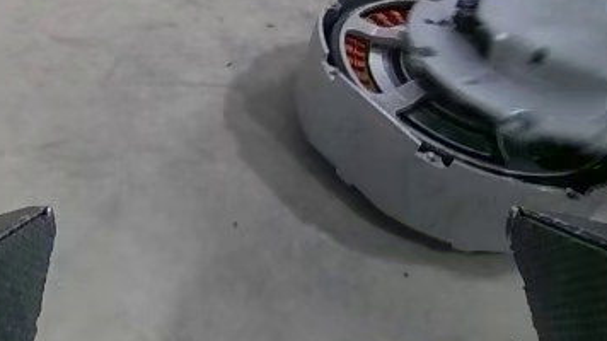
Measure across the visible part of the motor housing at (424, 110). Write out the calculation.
Actual size ≈ 7.5 cm
Edge pixels: (318, 17), (531, 204)
Apparent size = √((531 − 318)² + (204 − 17)²) = 283 px
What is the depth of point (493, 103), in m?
0.157
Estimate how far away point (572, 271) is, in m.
0.086
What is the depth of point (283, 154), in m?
0.179
